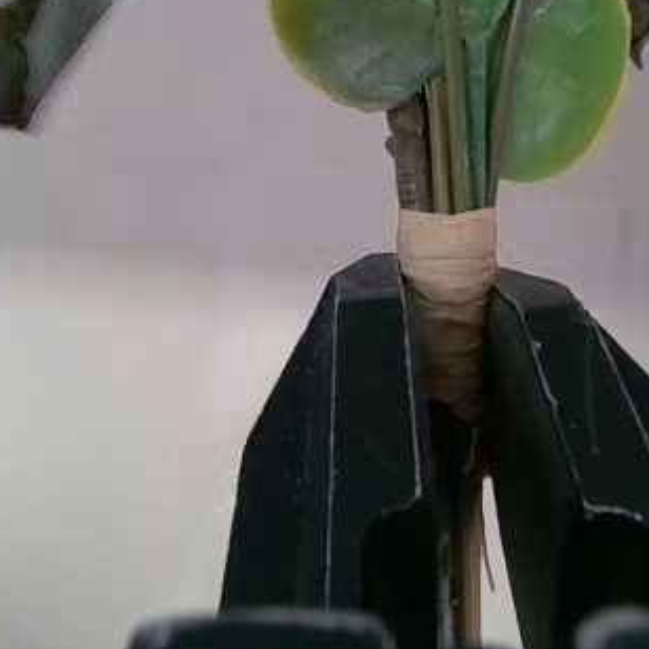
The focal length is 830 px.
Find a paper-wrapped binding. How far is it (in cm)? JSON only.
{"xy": [449, 251], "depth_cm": 8.8}
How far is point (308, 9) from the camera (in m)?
0.088
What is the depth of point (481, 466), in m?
0.085
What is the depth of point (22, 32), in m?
0.073
